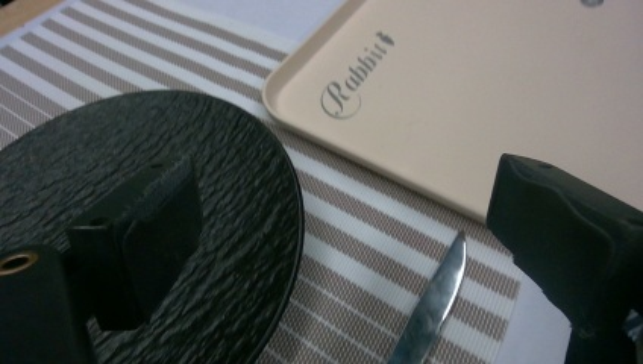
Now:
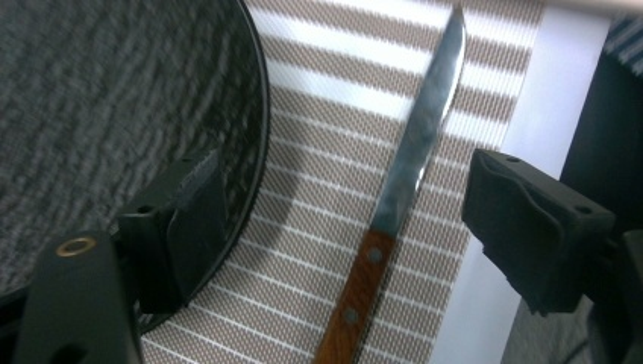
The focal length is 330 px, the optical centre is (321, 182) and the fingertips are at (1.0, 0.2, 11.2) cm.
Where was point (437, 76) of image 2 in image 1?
[440, 283]
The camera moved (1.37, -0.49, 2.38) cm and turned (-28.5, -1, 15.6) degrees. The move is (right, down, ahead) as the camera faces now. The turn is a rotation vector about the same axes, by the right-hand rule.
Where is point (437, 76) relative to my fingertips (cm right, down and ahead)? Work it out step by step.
Match in image 1: (440, 283)
Lens distortion: small
Corrected for the turn = (440, 283) rotated by (28.5, 1, -15.6) degrees = (447, 80)
Disparity in x = 447 - 437 = 10 px
Pixels from centre = 447 - 321 = 126 px
Depth = (focal length * move right - pixels from centre * move ahead) / disparity = (330 * 1.37 - 126 * 2.38) / 10 = (452.1 - 299.88) / 10 = 152.22 / 10 = 15.2 cm
Right of the camera = (x - centre x) * depth / focal length = (437 - 321) * 15.2 / 330 = 5.3 cm
Down from the camera = (y - centre y) * depth / focal length = (76 - 182) * 15.2 / 330 = -4.9 cm
From the fingertips = (right, down, depth) - fingertips = (5.3, -4.9, 15.2) - (1.0, 0.2, 11.2) = (4.3, -5.1, 4.0) cm
Between the fingers? no
